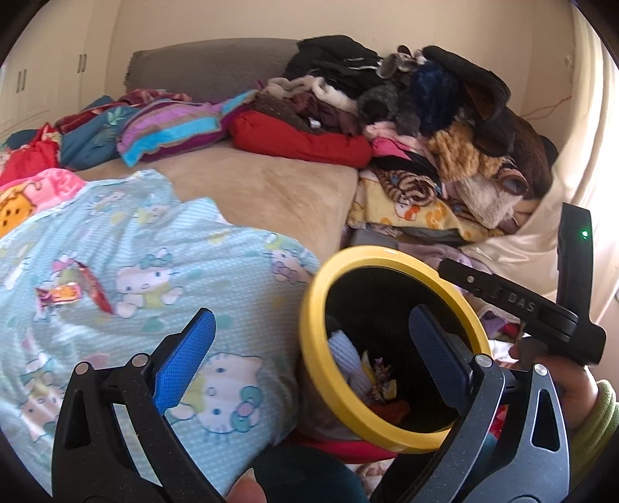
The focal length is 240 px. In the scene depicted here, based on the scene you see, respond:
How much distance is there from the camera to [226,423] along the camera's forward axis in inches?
6.21

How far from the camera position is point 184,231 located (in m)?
0.320

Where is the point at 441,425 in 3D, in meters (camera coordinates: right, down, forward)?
(0.148, 0.199, 0.178)

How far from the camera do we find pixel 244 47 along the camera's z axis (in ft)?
3.614

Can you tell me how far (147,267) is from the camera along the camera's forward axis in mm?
263

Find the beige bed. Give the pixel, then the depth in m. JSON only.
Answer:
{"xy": [263, 185], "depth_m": 0.543}

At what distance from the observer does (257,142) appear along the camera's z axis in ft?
2.400

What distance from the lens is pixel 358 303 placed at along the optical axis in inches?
14.09

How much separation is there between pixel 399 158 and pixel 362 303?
63.9 cm

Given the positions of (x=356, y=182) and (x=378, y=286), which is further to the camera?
(x=356, y=182)

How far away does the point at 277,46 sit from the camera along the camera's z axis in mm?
1089

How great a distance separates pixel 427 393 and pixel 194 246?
1.345ft

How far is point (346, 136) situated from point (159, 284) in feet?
2.698

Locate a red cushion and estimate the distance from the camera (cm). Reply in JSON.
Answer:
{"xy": [302, 139], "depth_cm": 75.1}

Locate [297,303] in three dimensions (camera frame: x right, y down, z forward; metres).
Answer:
(-0.015, 0.073, 0.302)

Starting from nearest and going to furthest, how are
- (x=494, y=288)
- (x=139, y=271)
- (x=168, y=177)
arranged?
(x=494, y=288), (x=139, y=271), (x=168, y=177)

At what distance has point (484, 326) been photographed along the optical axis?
414mm

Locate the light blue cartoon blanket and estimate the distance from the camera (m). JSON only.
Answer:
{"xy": [155, 271], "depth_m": 0.261}

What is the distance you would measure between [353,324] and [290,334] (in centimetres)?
16.5

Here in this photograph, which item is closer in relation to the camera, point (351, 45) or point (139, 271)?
point (139, 271)
